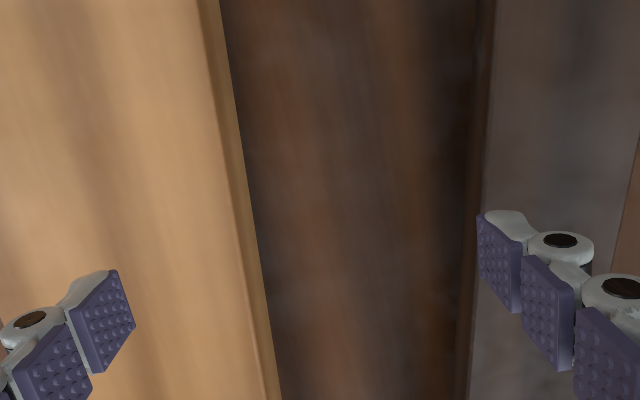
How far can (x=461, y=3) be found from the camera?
173 millimetres

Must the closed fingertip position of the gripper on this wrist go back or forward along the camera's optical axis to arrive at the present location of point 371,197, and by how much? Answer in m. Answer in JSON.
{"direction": "forward", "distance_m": 0.060}

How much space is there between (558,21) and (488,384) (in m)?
0.15

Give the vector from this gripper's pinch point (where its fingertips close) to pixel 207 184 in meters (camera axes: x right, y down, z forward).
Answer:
(-0.039, -0.030, 0.036)

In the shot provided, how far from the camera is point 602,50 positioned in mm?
139

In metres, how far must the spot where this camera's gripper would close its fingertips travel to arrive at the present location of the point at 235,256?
0.06

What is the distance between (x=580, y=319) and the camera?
0.295 ft

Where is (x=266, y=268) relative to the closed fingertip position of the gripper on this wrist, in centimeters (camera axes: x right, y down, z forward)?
(-2.1, 1.1, 8.1)

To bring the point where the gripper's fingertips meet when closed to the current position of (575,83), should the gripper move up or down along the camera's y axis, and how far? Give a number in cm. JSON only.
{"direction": "up", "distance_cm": 6.1}

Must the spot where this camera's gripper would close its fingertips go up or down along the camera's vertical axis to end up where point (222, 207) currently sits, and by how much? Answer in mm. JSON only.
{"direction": "up", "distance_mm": 20}

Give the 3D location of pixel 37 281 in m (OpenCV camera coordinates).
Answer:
(-0.134, 0.039, 0.212)

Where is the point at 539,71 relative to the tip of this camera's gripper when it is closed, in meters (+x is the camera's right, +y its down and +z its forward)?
(0.077, -0.065, -0.004)

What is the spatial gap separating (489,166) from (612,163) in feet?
0.13

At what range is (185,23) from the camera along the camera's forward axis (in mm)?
160

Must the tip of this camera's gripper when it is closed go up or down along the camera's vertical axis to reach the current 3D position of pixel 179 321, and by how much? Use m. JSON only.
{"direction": "down", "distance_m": 0.034}

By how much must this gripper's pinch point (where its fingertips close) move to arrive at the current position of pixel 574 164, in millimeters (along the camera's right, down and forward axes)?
(94, -36, 7)

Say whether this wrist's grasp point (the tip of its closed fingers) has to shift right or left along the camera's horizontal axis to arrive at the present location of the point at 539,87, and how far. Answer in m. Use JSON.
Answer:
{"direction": "right", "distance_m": 0.078}

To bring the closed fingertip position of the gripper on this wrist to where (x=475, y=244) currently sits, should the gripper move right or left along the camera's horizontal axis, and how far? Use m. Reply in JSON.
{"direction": "right", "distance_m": 0.067}

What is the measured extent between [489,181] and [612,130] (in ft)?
0.14

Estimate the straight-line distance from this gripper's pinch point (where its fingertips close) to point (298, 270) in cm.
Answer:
8.1
